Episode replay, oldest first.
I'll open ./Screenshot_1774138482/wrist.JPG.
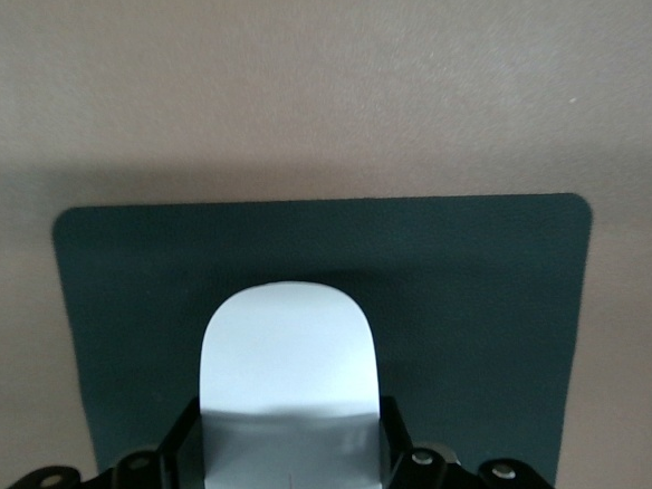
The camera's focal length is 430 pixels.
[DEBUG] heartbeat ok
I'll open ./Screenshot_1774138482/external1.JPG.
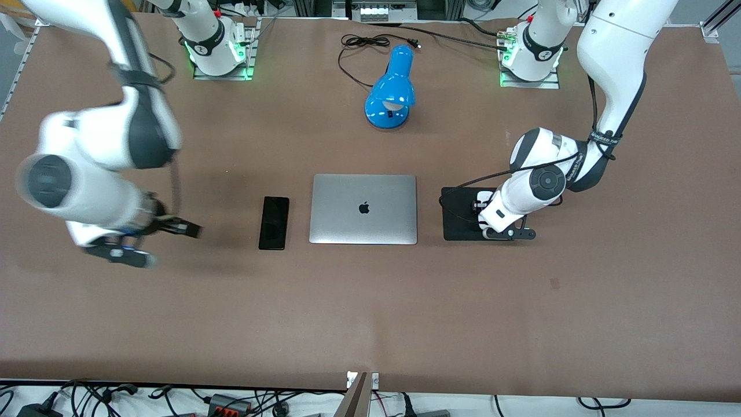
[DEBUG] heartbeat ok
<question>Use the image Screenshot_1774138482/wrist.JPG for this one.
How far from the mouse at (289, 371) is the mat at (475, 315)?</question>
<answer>3.3 inches</answer>
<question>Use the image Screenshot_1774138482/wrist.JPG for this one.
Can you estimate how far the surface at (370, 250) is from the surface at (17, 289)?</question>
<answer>5.4 inches</answer>
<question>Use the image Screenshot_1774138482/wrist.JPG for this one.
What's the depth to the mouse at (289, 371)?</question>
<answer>5.6 inches</answer>
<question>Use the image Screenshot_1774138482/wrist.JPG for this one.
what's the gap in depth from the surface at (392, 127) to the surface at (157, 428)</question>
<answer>1.0 inches</answer>
